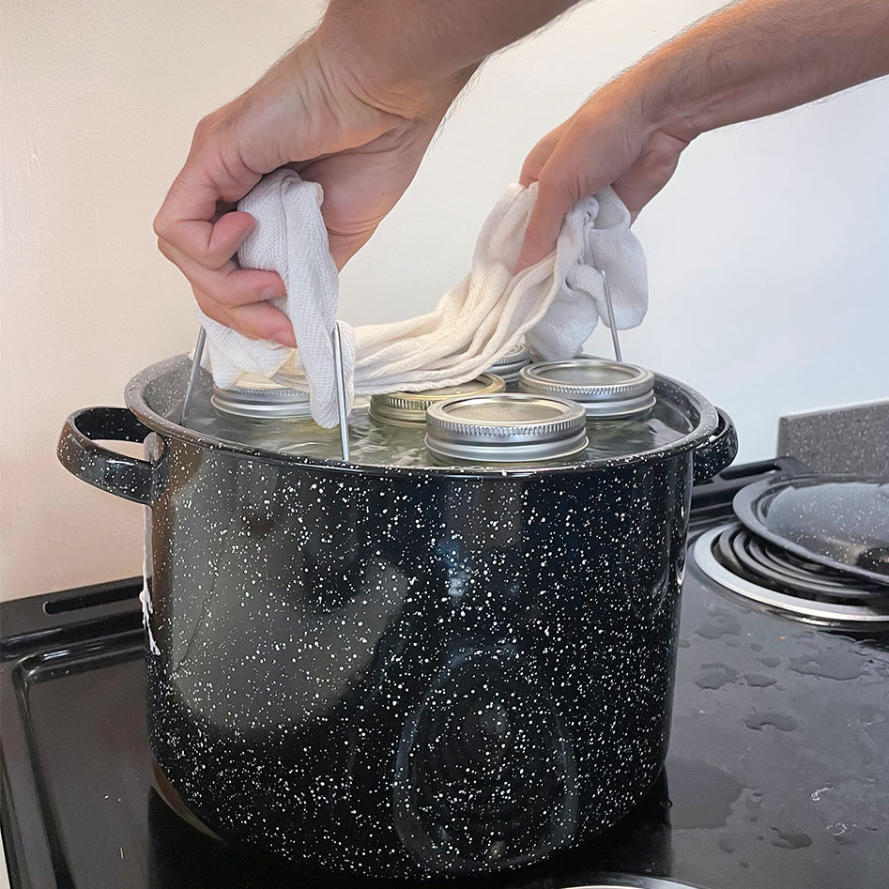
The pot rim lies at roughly 26.5 inches from the camera.
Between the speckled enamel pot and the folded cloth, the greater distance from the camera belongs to the folded cloth.
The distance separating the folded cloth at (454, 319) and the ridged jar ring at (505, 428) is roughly 6.6 inches.
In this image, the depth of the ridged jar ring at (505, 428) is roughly 28.2 inches.
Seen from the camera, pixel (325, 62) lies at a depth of 26.4 inches.
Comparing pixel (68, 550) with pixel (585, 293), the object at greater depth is pixel (68, 550).
